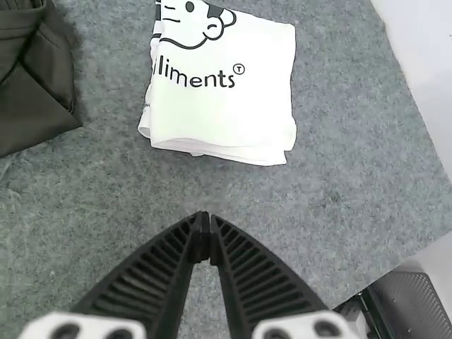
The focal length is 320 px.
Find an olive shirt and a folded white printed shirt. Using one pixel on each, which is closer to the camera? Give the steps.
Olive shirt: at (31, 78), depth ≈ 25.3 cm
Folded white printed shirt: at (226, 99), depth ≈ 30.4 cm
Depths: 25.3 < 30.4
Answer: olive shirt
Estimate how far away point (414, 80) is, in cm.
44.2
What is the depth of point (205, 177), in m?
0.308
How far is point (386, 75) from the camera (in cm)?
43.8
